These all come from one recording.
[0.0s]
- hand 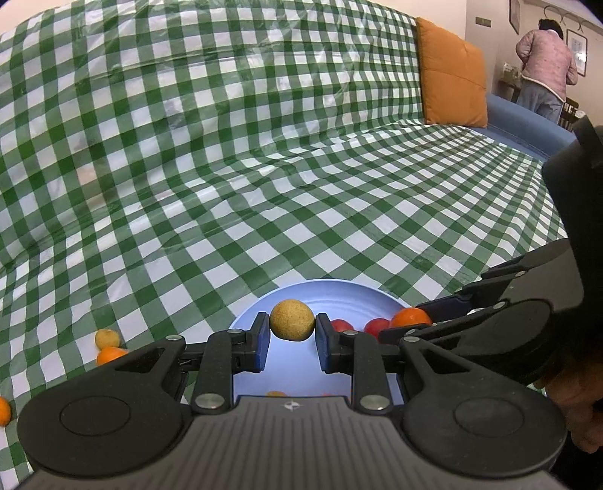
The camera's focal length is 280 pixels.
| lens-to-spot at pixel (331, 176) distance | 52.8 cm |
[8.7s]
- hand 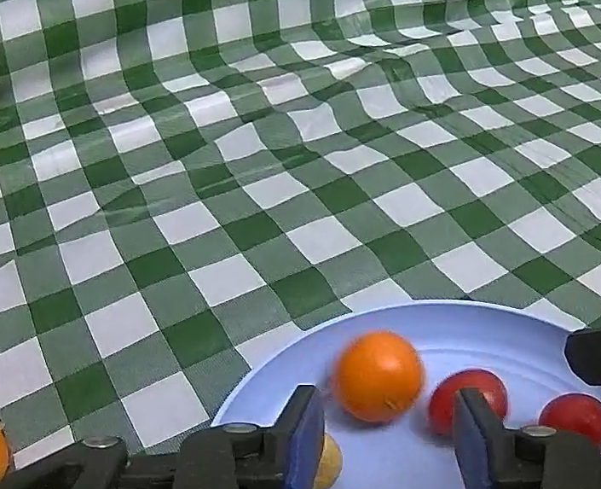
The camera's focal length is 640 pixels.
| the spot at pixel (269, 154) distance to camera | 44.0 cm |
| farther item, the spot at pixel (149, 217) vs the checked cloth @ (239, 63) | the checked cloth @ (239, 63) |
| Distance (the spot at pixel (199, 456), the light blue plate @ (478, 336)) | 22.2 cm |
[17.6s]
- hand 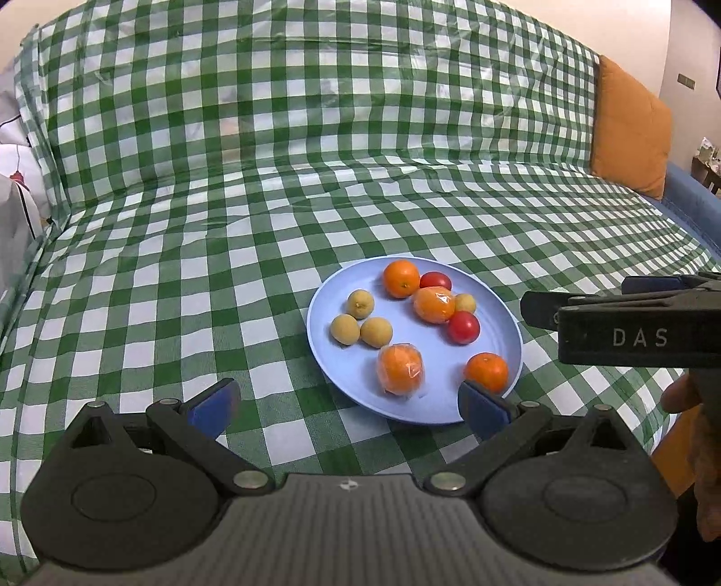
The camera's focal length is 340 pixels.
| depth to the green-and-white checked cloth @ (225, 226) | 43.1 cm |
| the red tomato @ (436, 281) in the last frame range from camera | 34.3 cm |
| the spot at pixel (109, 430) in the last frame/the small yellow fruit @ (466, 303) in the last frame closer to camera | the spot at pixel (109, 430) in the last frame |
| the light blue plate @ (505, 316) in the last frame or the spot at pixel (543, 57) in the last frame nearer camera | the light blue plate @ (505, 316) in the last frame |
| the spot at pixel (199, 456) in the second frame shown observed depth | 9.4 cm |
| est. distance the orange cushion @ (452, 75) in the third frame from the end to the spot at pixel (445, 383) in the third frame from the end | 119.2 cm |
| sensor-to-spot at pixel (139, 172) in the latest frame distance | 47.6 cm |
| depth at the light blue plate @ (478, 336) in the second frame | 29.1 cm |
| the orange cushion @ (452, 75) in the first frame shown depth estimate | 80.8 cm |
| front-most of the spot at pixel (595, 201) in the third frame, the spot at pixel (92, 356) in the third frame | the spot at pixel (92, 356) in the third frame |
